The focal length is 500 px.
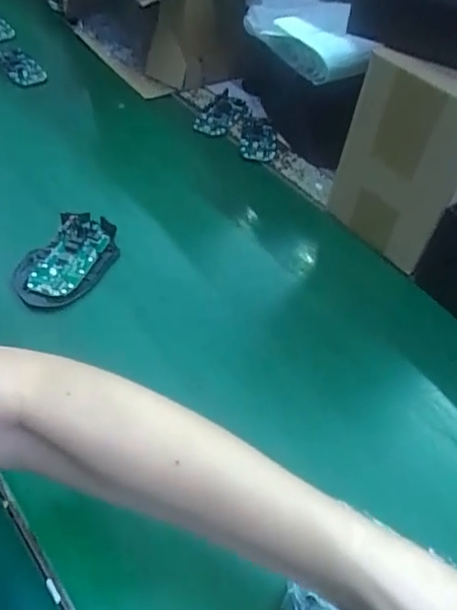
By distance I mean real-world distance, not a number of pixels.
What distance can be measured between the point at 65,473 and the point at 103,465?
33 millimetres

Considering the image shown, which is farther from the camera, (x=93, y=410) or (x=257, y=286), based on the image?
(x=257, y=286)

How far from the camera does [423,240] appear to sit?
0.462m

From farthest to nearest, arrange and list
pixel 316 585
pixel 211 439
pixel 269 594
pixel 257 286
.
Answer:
pixel 257 286 → pixel 269 594 → pixel 211 439 → pixel 316 585

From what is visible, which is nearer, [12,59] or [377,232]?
[377,232]

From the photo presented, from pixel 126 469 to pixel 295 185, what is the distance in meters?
0.447

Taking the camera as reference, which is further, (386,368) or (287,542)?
(386,368)

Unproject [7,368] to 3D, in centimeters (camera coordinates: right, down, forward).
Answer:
(-10.4, 3.0, 23.7)

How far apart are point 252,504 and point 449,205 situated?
1.118 ft

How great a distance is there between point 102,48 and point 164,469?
0.718m

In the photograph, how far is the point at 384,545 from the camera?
179mm

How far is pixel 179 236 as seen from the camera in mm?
525

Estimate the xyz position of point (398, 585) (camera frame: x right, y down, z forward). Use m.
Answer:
(0.059, 0.096, 0.166)

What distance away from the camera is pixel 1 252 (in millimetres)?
581

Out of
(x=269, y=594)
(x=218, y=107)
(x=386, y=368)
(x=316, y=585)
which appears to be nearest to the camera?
(x=316, y=585)

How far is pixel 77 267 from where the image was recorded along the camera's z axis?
0.470 m

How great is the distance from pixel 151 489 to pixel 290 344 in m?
0.280

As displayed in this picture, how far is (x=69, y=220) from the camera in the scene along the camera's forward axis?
0.495 m

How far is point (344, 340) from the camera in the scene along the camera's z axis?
0.465 m

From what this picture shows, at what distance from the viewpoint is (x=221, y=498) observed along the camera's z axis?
0.657 feet

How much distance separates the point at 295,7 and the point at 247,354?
0.482 metres

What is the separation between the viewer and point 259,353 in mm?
476

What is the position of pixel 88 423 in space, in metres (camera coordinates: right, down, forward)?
(-0.061, 0.051, 0.216)
